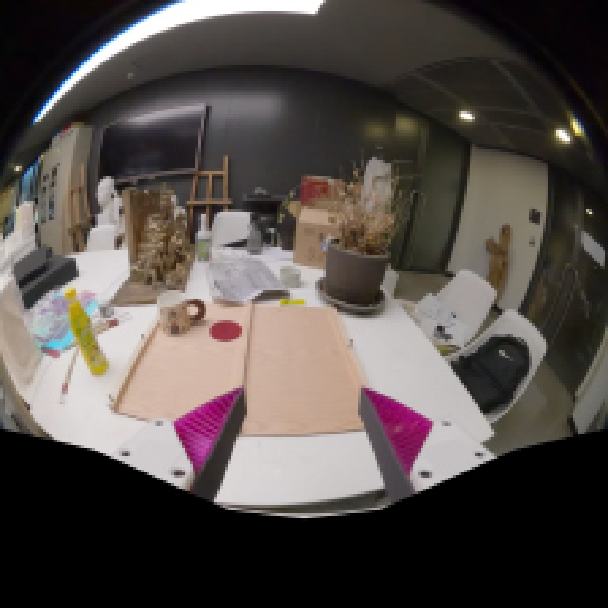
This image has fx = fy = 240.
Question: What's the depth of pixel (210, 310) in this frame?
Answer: 71.5 cm

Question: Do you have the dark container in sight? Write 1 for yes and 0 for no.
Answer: 1

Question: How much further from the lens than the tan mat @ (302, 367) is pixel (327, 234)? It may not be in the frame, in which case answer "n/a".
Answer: 50.1 cm

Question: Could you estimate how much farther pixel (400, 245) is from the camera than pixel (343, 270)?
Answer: 257.8 cm

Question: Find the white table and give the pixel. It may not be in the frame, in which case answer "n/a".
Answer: (299, 468)

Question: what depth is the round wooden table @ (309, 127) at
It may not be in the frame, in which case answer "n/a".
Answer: n/a

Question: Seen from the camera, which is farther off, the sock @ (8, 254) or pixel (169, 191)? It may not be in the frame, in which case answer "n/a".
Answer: n/a

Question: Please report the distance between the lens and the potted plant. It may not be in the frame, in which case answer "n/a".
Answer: 73.2 cm

